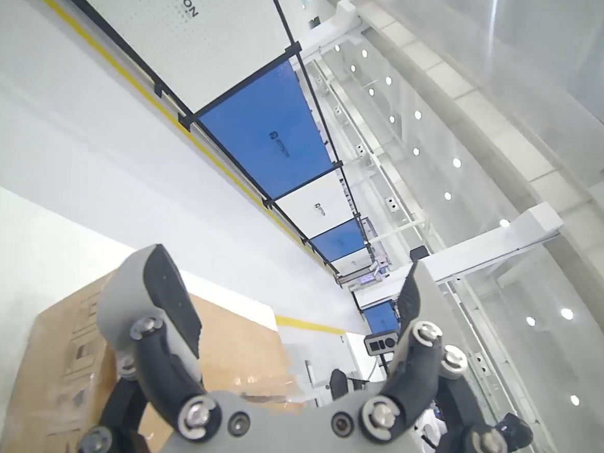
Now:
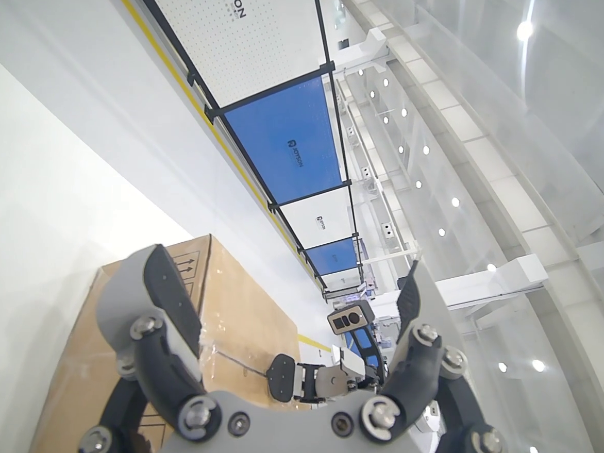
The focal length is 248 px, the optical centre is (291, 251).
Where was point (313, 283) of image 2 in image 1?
[324, 271]
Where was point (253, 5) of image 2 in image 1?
[203, 1]
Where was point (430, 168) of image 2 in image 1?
[424, 132]
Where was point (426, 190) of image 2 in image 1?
[425, 156]
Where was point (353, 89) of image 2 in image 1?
[332, 67]
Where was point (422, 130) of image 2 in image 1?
[410, 95]
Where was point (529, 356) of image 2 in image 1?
[556, 306]
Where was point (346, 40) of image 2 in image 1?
[316, 19]
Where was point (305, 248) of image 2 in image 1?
[310, 237]
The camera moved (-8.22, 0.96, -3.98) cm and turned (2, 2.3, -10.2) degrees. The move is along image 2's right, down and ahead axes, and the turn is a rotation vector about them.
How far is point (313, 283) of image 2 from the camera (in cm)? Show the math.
Match in image 1: (324, 271)
Lens distortion: small
Without the rotation = (324, 271) rotated by (-2, -2.3, 10.2) degrees = (309, 284)
Disparity in x = 309 - 313 = -4 px, too small to triangulate
Estimated depth ≈ 528.7 cm
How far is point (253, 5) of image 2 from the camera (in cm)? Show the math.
Match in image 1: (203, 1)
Lens distortion: too large to triangulate
Estimated depth ≈ 157.4 cm
